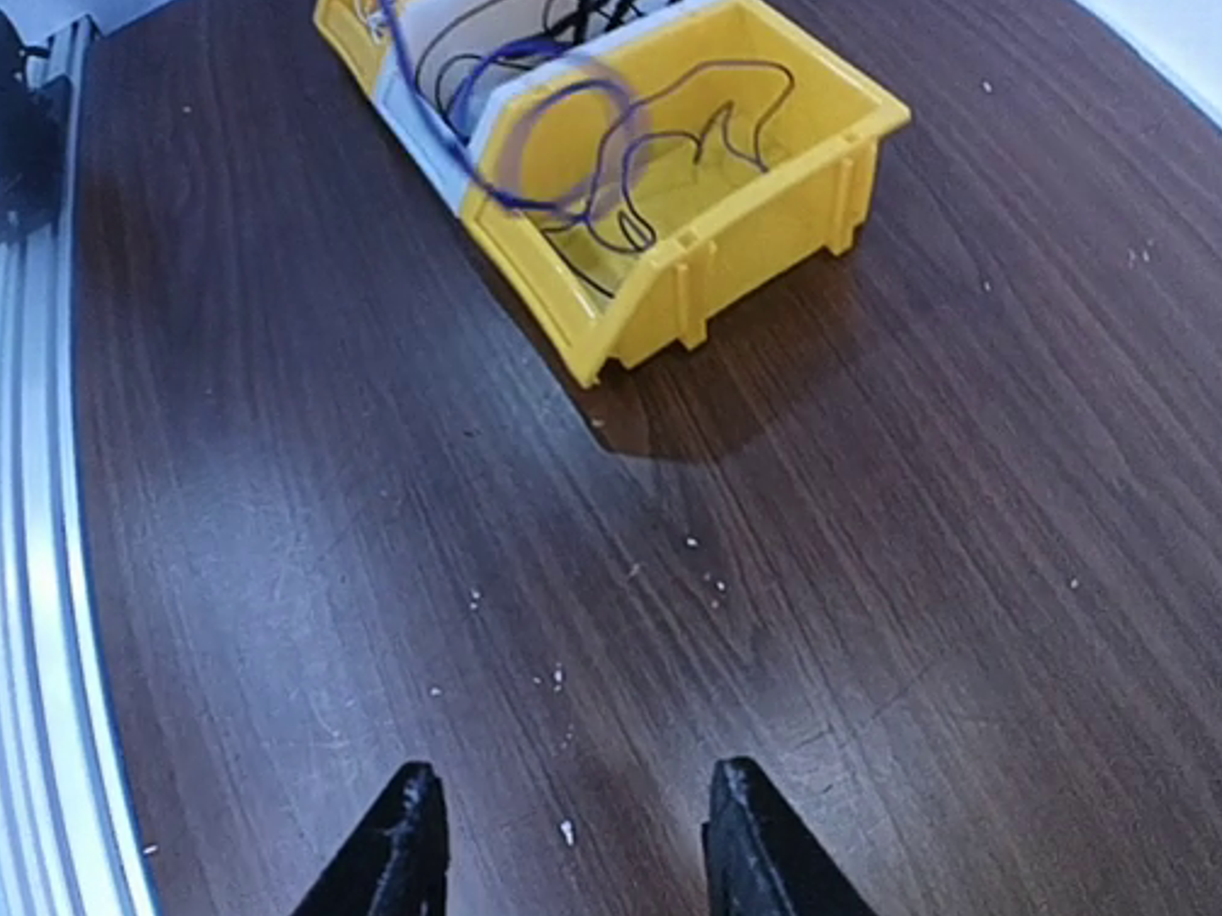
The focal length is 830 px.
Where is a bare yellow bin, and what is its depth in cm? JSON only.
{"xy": [688, 246], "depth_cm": 30.6}
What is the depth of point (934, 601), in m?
0.29
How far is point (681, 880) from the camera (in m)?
0.26
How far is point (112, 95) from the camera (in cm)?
58.3
